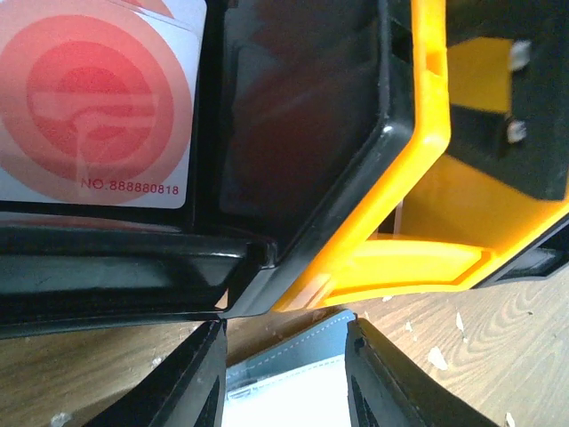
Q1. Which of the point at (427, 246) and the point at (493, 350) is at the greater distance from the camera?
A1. the point at (493, 350)

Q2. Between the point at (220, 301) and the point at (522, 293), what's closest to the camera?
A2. the point at (220, 301)

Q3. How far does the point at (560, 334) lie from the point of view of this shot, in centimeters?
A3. about 34.9 centimeters

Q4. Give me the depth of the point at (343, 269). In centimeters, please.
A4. about 10.1 centimeters

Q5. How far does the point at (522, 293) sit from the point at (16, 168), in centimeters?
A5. about 35.3 centimeters

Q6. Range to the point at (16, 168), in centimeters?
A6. about 7.4 centimeters

